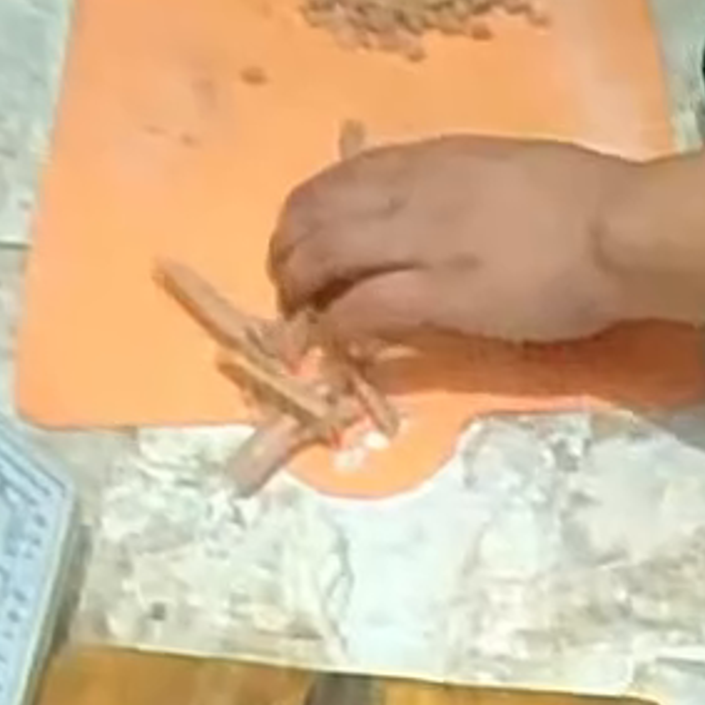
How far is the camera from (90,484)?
0.57 m

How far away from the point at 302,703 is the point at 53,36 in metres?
0.35

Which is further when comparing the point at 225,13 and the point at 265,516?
the point at 225,13

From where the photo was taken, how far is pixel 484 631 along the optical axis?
0.52 meters

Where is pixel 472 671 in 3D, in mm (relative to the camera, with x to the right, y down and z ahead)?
(37, 99, 514)

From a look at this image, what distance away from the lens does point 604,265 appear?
0.52 m

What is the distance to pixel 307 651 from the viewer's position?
52.0 centimetres

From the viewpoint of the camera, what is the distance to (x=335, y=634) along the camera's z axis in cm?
52.3

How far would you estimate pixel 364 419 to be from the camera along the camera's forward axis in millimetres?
572

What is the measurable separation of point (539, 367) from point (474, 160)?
0.242 feet

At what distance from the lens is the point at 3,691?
1.569ft

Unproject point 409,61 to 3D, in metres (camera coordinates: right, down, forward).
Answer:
(0.024, -0.120, 0.693)

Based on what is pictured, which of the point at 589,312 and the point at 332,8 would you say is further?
the point at 332,8

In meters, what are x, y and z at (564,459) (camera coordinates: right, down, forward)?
(0.071, 0.036, 0.559)

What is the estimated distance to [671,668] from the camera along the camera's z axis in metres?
0.51

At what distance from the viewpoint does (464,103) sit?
66.6 centimetres

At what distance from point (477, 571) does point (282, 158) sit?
0.20 m

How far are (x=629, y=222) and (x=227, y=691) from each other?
0.19 meters

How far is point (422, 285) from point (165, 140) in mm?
168

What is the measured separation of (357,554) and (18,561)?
0.356ft

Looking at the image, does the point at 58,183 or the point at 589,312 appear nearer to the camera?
the point at 589,312
